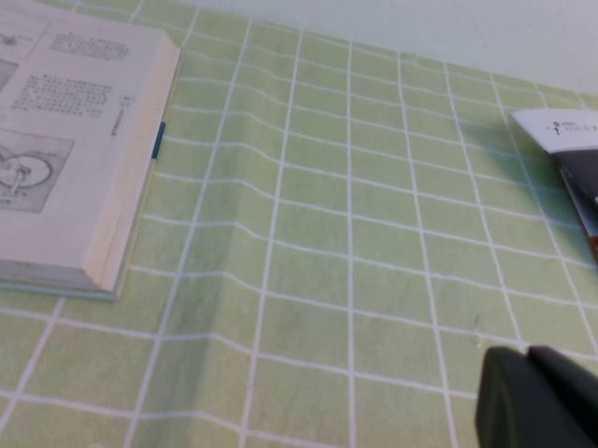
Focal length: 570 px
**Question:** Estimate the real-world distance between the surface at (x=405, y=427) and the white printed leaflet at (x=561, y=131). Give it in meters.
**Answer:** It's about 0.313 m.

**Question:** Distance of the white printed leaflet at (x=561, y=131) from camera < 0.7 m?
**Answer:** Yes

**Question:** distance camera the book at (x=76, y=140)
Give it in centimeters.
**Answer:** The depth is 32.7 cm.

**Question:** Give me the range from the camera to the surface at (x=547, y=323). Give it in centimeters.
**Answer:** Around 33.1 cm.

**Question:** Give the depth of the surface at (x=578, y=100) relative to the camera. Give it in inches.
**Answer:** I'd estimate 22.8 in.

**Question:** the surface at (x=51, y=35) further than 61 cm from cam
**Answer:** No

